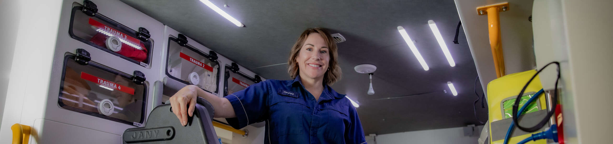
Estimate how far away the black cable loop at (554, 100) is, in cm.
84.5
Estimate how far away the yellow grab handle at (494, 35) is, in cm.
148.6
